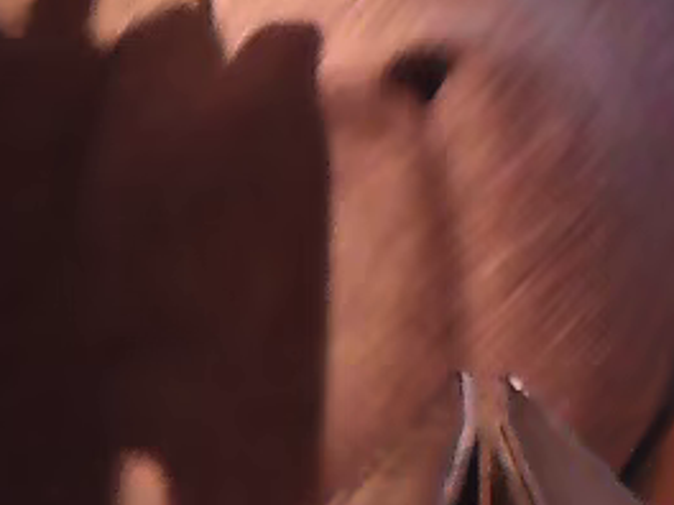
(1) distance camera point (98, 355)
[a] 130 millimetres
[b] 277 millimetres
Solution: b
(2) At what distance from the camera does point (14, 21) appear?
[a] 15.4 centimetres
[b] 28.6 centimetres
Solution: b
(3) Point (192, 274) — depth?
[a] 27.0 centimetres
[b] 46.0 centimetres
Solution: a
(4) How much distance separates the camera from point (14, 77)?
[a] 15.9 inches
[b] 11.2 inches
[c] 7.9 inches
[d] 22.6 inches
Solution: b
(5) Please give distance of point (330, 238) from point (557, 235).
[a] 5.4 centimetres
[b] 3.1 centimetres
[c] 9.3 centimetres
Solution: a
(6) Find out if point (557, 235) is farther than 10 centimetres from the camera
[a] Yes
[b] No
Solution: a
